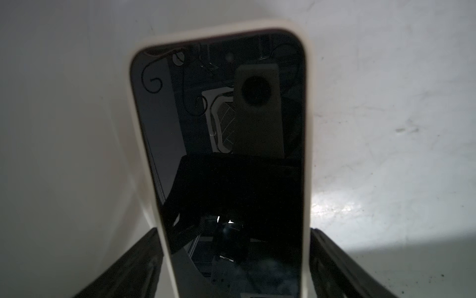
[INFO] the phone at pixel (225, 216) approach-axis distance ahead of gripper (cm): 1.3
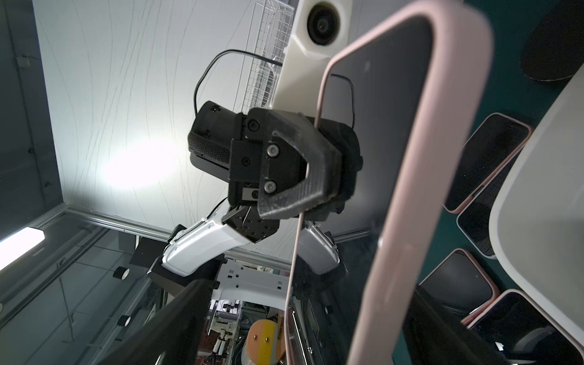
[INFO] the pink-cased phone at pixel (481, 185) approach-axis distance ahead of gripper (cm): 20.6
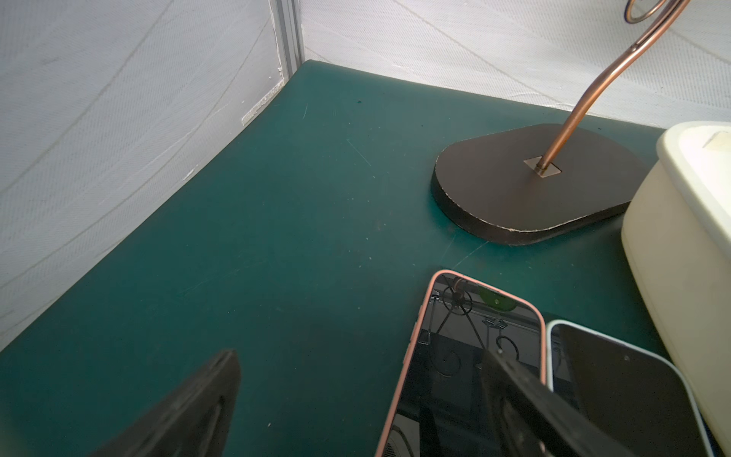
[INFO] the pink-cased phone at pixel (442, 272) approach-axis distance ahead of gripper (cm): 8.9
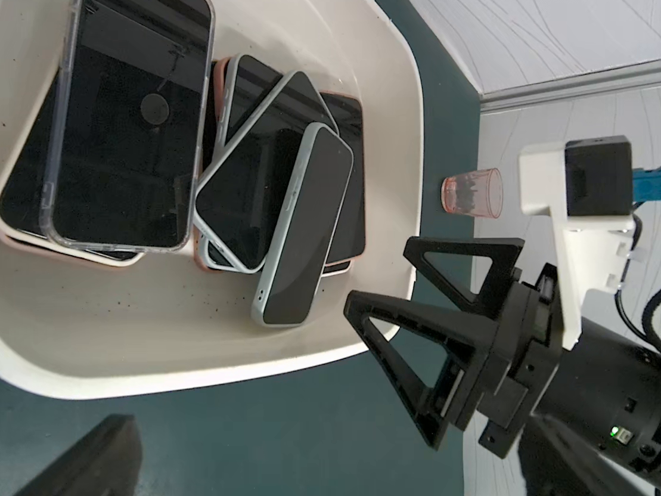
[INFO] the phone at pixel (323, 164) approach-axis distance ahead of gripper (cm): 25.7
